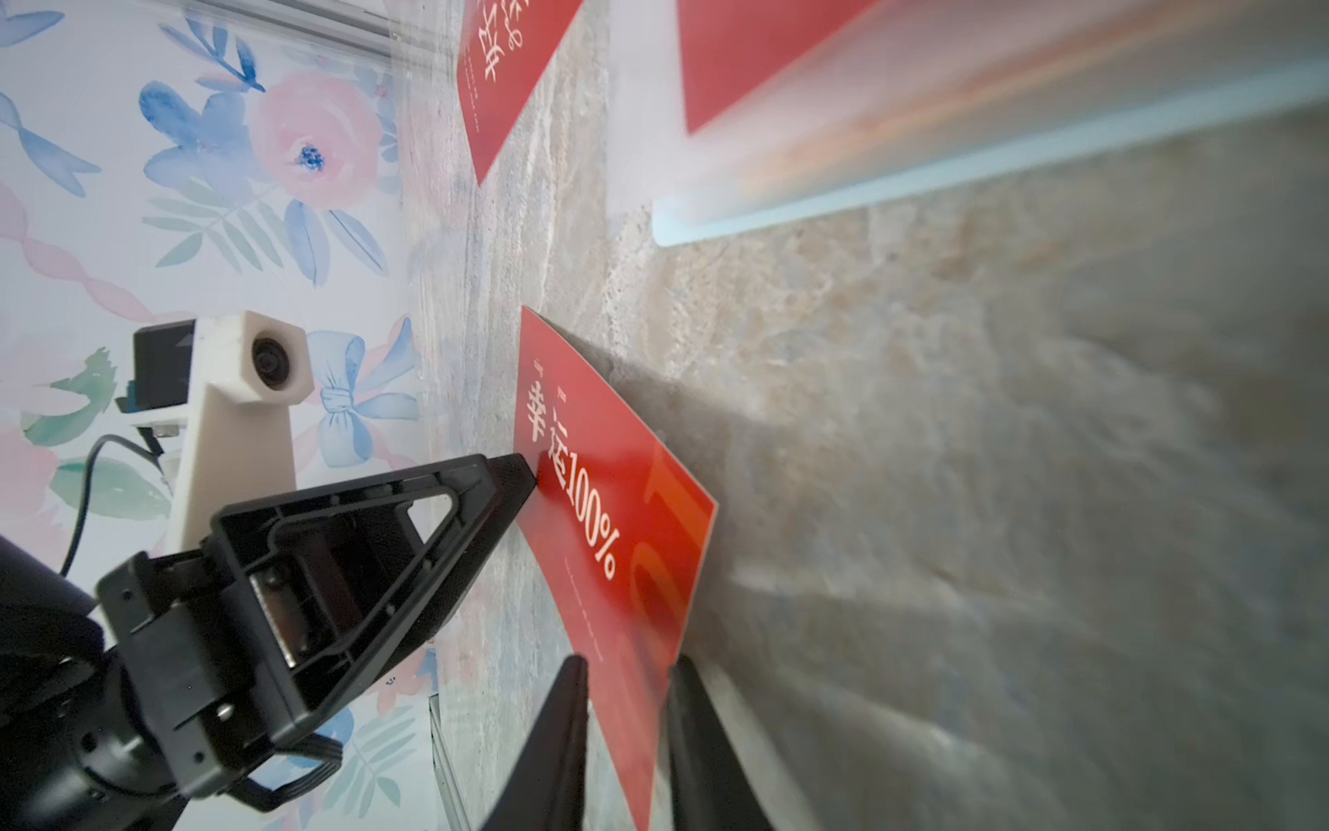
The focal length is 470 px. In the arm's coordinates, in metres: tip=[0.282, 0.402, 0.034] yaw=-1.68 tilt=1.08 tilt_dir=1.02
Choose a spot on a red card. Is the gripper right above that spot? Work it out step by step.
Red card: at (620, 561)
Going straight down, the gripper lands at: (714, 653)
Offset right in the image ~ -0.032 m
Offset up in the image ~ 0.010 m
Image right, in the arm's axes = (cos(yaw), sin(yaw)) = (cos(-1.68), sin(-1.68)) = (-0.109, -0.994)
Image up, in the arm's axes = (-sin(yaw), cos(yaw)) = (0.994, -0.109)
Move = offset right * image right + offset up * image up = -0.032 * (-0.109, -0.994) + 0.010 * (0.994, -0.109) = (0.013, 0.031) m
Target = tip + move = (0.282, 0.402) + (0.013, 0.031) = (0.295, 0.433) m
Length of the move = sqrt(0.013**2 + 0.031**2) = 0.034 m
Lined up (within 0.02 m)? 0.034 >= 0.02, so no
